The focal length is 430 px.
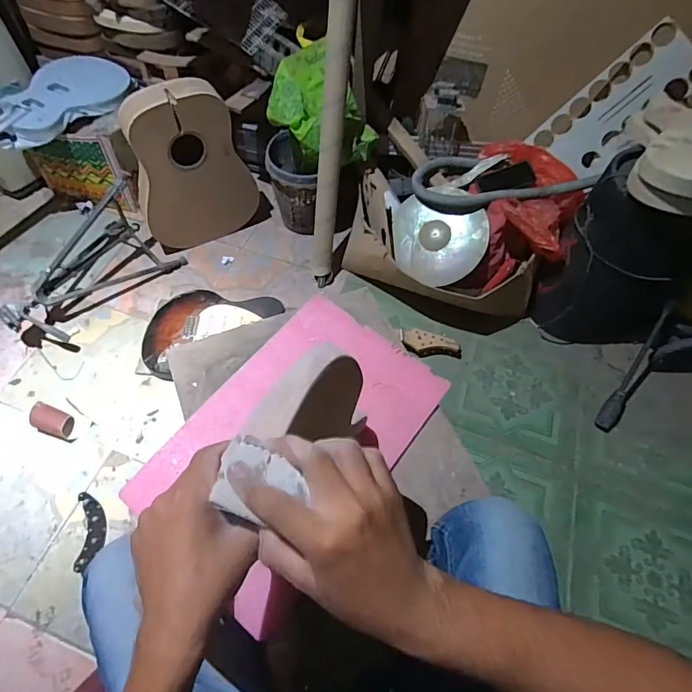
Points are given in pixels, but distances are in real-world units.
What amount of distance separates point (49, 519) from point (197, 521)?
1.00m

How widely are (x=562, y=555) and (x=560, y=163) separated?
3.650 ft

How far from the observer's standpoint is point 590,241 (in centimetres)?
114.2

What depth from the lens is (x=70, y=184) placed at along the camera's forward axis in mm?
1479

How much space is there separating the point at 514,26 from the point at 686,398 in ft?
3.98

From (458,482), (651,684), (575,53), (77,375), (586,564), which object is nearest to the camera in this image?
(651,684)

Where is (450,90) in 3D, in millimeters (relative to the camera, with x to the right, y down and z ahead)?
(300, -749, 1298)

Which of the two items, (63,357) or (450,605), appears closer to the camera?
(450,605)

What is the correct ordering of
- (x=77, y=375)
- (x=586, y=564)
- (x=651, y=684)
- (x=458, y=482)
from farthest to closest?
(x=77, y=375)
(x=586, y=564)
(x=458, y=482)
(x=651, y=684)

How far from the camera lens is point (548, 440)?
1.23 m

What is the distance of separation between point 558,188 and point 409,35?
0.67 metres

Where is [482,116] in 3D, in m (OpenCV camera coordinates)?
(0.444, -0.761, 1.469)

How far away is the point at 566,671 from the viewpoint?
0.28 meters

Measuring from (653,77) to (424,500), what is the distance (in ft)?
4.46

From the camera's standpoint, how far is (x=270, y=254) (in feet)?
4.99

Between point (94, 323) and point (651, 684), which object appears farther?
point (94, 323)

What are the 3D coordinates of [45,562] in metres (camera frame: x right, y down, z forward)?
(-0.716, 0.512, 0.964)

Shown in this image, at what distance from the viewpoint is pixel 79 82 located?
132.9 cm

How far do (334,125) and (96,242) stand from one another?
2.930 ft

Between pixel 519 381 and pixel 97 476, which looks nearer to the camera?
pixel 97 476

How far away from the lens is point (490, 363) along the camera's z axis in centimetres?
135.4

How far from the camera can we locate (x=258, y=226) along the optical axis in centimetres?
159.2

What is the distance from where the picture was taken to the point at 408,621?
0.897 ft
